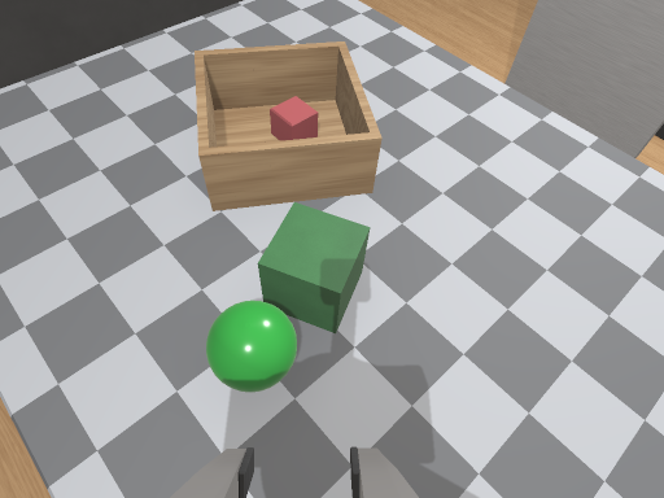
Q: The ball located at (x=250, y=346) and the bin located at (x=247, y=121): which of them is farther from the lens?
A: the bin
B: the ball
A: A
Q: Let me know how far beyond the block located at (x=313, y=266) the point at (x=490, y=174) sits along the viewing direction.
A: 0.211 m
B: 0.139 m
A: B
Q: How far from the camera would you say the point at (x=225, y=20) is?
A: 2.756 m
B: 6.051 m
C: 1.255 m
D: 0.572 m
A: D
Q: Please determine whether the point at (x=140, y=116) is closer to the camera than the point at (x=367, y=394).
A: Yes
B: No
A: B
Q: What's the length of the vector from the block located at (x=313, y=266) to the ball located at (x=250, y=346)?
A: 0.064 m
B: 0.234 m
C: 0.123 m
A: A
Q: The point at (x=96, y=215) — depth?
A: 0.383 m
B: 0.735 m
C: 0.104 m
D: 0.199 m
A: A
